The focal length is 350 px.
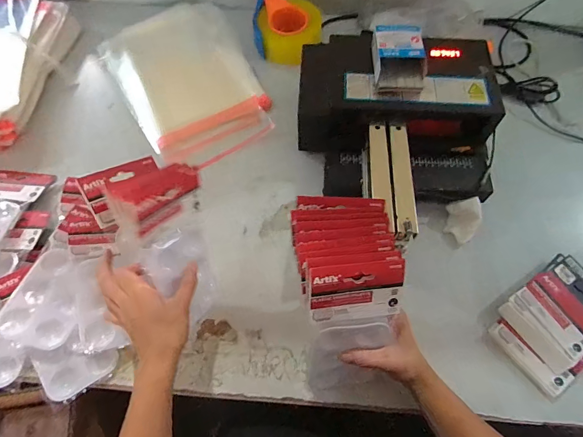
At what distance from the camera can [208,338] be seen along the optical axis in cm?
49.2

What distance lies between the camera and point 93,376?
0.470 meters

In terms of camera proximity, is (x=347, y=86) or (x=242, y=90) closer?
(x=347, y=86)

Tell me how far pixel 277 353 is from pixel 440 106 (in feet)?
1.413

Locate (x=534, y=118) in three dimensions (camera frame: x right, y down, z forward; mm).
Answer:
(449, -184, 637)

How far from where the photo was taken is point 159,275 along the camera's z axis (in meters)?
0.399

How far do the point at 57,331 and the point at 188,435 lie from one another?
265mm

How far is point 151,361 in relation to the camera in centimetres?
36.8

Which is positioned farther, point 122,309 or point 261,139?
point 261,139

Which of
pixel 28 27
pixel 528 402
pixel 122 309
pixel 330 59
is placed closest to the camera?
pixel 122 309

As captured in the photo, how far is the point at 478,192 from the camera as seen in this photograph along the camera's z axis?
53.2 centimetres

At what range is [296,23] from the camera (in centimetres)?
68.0

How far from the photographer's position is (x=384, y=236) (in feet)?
1.198

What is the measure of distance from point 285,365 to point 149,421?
0.603 ft

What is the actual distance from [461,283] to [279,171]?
1.098 ft

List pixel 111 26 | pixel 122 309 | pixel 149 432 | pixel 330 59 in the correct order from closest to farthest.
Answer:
1. pixel 149 432
2. pixel 122 309
3. pixel 330 59
4. pixel 111 26

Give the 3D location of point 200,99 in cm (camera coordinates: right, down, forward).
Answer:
(-17.6, -23.2, 69.4)

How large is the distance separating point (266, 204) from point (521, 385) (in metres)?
0.439

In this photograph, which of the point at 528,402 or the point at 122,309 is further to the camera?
the point at 528,402

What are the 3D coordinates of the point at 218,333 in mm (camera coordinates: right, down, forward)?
(-101, 159, 495)

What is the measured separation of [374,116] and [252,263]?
292 millimetres

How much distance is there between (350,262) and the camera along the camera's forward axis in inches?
14.13

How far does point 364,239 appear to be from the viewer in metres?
0.367
